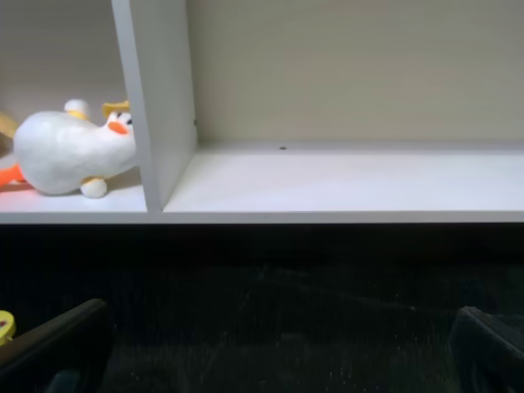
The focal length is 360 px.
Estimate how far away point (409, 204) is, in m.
0.33
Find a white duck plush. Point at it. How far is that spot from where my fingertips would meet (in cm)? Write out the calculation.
Where the fingertips would meet: at (283, 309), depth ≈ 9.9 cm
White duck plush: at (73, 153), depth ≈ 31.4 cm
Ahead = object depth − fingertip depth = 31.4 − 9.9 = 21.5 cm
Right of the fingertips ≈ -18.4 cm
Down from the fingertips ≈ -7.2 cm
Distance = √(ahead² + right² + down²) = √(21.5² + (-18.4)² + (-7.2)²) = 29.2 cm
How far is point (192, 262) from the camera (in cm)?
39.6
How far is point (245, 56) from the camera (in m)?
0.44
